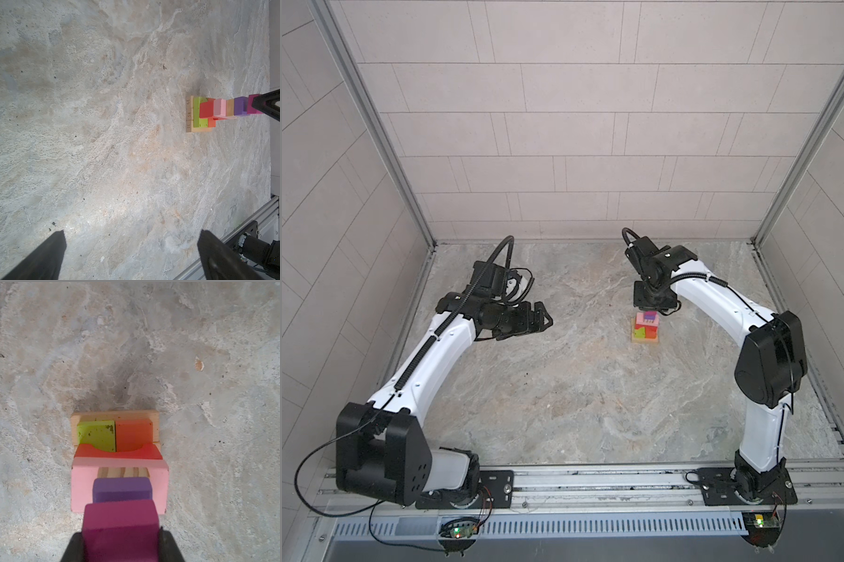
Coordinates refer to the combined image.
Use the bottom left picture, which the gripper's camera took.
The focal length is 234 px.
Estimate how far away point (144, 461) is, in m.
0.152
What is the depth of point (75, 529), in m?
0.229
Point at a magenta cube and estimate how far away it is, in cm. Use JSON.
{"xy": [121, 552], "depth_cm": 9.1}
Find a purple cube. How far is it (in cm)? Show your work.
Location: (122, 489)
Opposite edges: (92, 491), (151, 487)
Size in the image = sqrt((151 - 92)**2 + (491 - 487)**2) = 59 px
Real size ~ 2.9 cm
Distance from the camera = focal length * real size / size in the image = 234 * 2.9 / 59 = 11.5 cm
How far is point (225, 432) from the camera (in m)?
0.220
